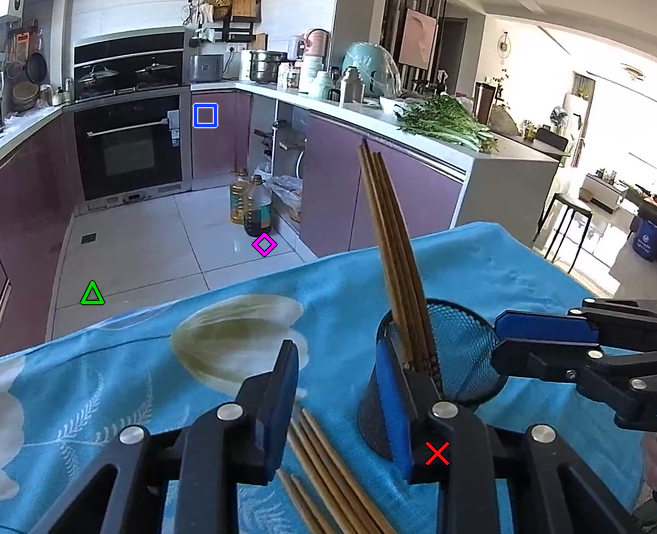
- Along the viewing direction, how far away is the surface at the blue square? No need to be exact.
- 2.0 m
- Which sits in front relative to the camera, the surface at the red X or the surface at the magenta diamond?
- the surface at the red X
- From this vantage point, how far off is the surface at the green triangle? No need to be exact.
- 1.3 m
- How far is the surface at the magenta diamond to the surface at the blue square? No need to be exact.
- 1.0 m
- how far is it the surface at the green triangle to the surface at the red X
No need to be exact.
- 1.7 m
